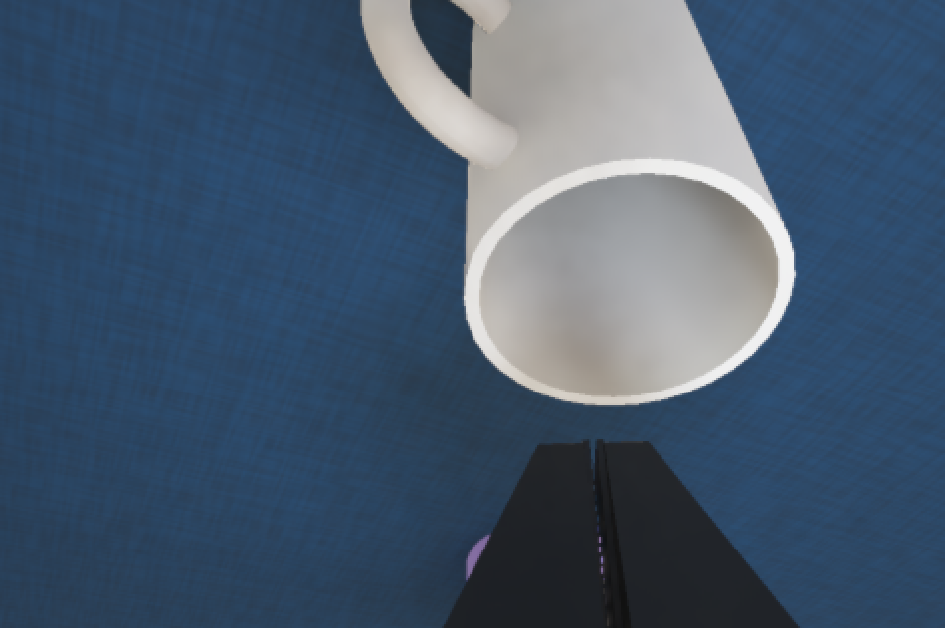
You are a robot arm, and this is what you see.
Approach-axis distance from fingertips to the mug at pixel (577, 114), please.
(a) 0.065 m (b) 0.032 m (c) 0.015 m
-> (a) 0.065 m
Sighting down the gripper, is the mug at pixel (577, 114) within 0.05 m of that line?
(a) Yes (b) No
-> (a) Yes
